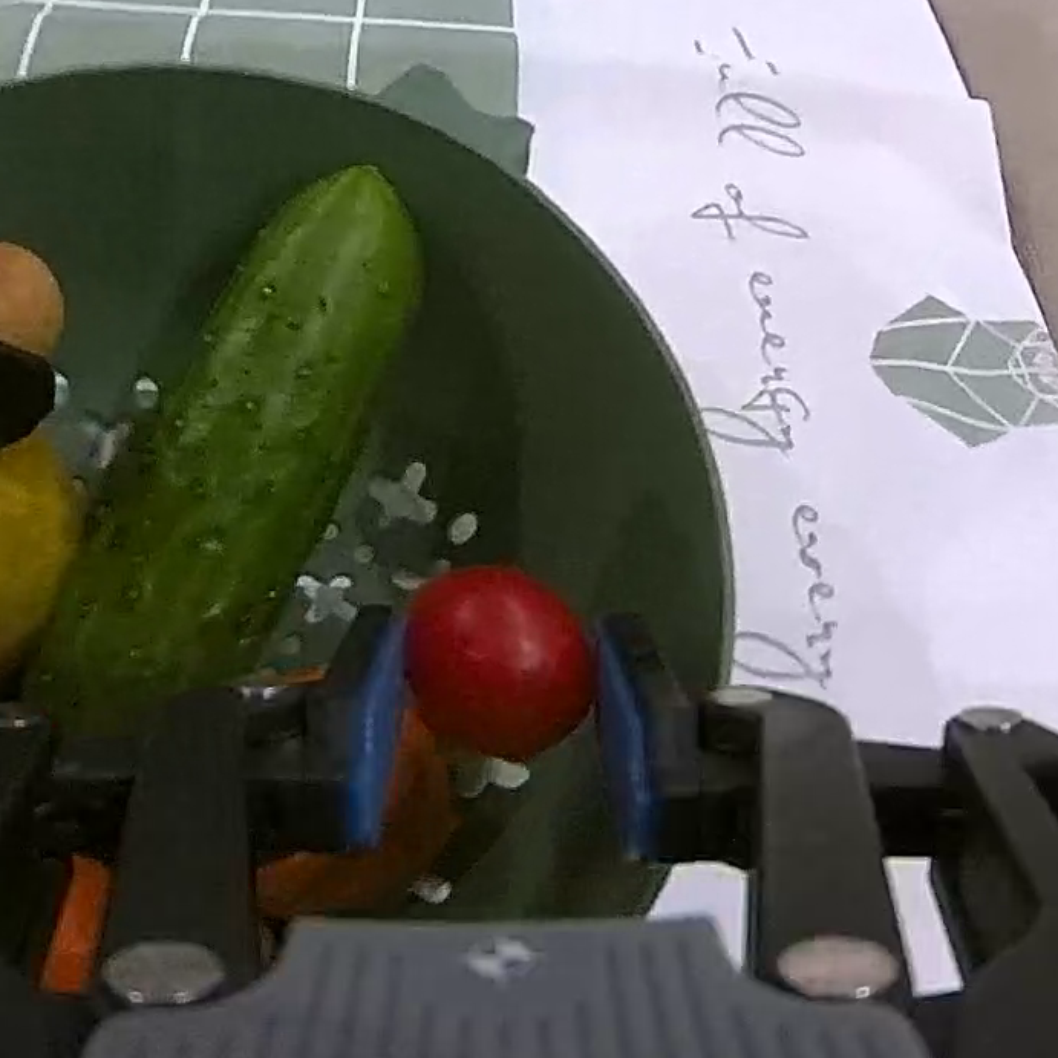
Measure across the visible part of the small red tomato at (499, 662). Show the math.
Actual size ≈ 2.5 cm
Opposite edges: (499, 567), (499, 758)
Size in the image = 758 − 567 = 191 px
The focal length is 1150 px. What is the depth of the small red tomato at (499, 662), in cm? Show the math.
Depth = focal length × actual size ÷ size in the image = 1150 × 2.5 ÷ 191 = 15.1 cm
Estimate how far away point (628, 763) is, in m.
0.106
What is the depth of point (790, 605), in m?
0.246
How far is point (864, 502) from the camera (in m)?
0.263
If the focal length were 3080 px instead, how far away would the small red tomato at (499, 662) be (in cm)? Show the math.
Depth = focal length × actual size ÷ size in the image = 3080 × 2.5 ÷ 191 = 40.3 cm
